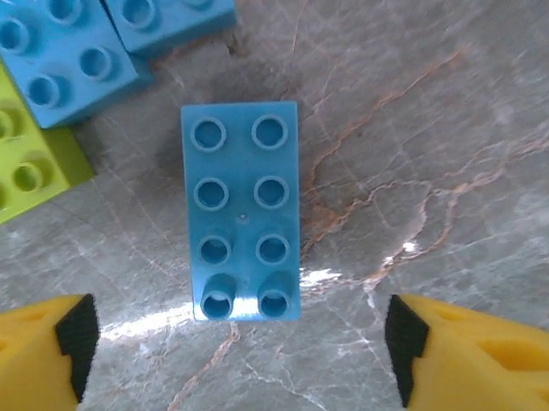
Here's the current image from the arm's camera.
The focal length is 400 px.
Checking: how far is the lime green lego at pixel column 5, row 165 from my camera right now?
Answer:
112 millimeters
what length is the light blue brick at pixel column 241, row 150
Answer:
62 millimeters
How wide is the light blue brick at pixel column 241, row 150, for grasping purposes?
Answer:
30 millimeters
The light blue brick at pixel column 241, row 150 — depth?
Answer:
108 millimeters
